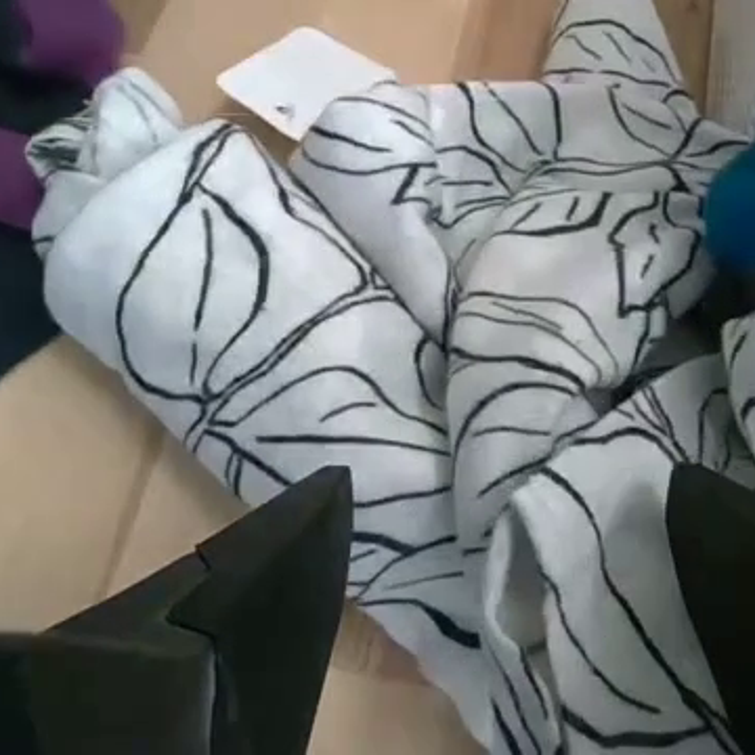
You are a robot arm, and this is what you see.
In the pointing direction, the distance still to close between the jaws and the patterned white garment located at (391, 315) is 0.04 m.
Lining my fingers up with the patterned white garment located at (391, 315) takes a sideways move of 0.02 m to the left.
